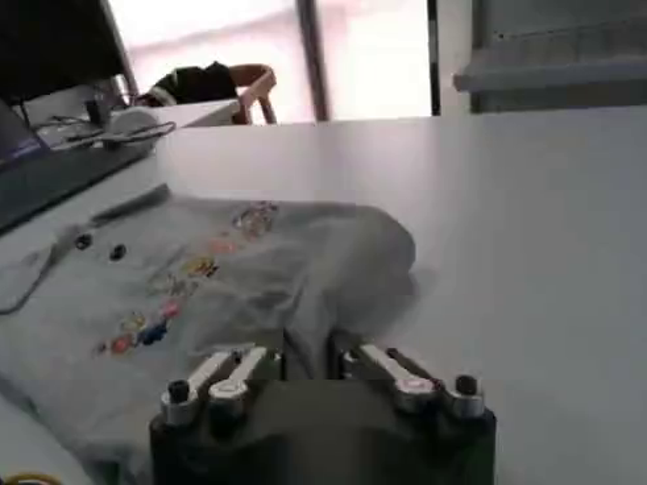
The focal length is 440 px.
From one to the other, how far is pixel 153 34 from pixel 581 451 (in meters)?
2.51

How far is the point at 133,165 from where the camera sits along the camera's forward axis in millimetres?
624

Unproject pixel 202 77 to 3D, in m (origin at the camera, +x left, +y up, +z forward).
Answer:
(0.505, 0.684, 1.790)

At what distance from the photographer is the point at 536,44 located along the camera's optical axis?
1.13m

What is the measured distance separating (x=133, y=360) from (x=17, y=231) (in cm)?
35.5

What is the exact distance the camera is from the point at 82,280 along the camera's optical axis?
0.29m

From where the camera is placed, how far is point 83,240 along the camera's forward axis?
0.34 meters

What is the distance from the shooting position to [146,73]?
233.2 cm

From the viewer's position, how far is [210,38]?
80.30 inches

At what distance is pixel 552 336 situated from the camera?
20.8 centimetres

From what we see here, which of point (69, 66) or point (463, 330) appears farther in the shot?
point (69, 66)

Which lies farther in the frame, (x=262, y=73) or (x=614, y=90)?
(x=262, y=73)

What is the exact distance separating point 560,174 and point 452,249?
13.8 centimetres

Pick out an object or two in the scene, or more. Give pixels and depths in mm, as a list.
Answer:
- shirt (200,265): 267 mm

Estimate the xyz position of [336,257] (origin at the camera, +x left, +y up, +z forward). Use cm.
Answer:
(-0.7, -0.9, 24.4)

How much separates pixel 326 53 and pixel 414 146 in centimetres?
147.3

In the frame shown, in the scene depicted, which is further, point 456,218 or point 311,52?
point 311,52

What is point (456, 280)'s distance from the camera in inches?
10.18
